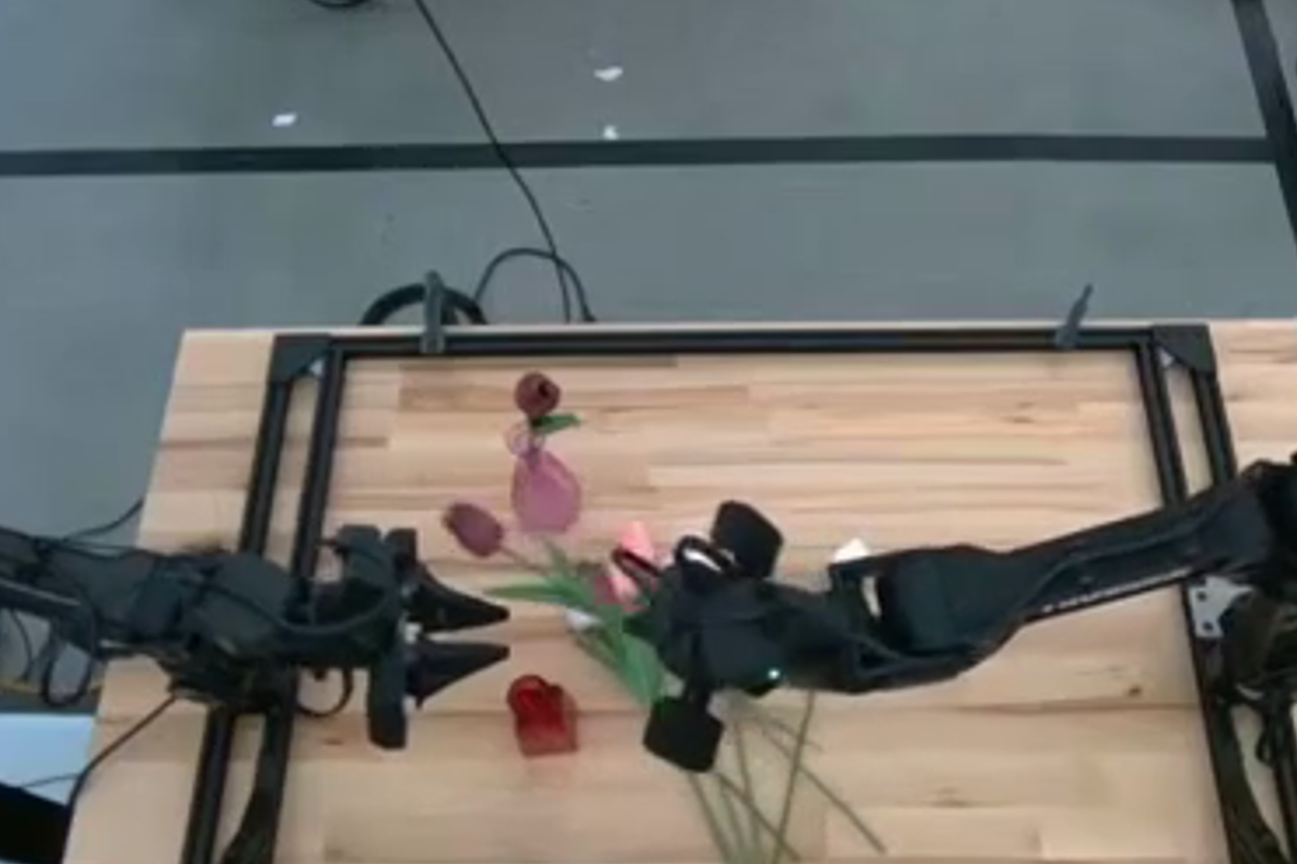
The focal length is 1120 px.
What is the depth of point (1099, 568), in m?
0.658
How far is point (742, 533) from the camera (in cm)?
78.9
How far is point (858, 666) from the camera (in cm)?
66.3
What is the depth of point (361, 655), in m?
0.830
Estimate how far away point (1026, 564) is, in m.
0.671
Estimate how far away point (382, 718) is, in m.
0.781
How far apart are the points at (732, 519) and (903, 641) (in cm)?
17.5
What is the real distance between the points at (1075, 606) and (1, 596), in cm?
80.5
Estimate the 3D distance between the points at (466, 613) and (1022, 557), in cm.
44.7
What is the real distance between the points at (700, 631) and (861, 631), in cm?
10.9
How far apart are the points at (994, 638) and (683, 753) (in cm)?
22.0
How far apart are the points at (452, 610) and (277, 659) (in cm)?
13.4
